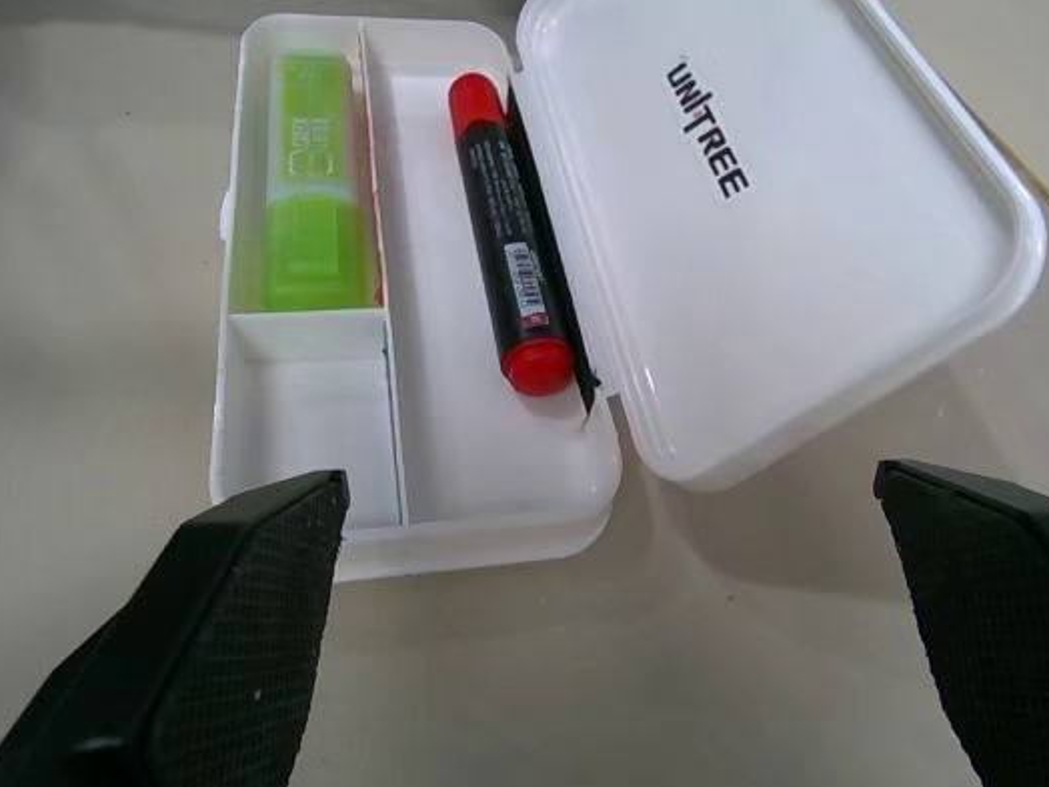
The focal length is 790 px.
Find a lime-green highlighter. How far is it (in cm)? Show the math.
Position in the image: (317, 231)
Edge pixels: (267, 183), (355, 183)
Apparent span = 355 - 267 = 88 px
Actual span ~ 2.3 cm
Distance from the camera = focal length * actual span / apparent span = 790 * 2.3 / 88 = 20.6 cm
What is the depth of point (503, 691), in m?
0.15
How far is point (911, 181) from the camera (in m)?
0.14
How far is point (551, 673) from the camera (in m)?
0.16
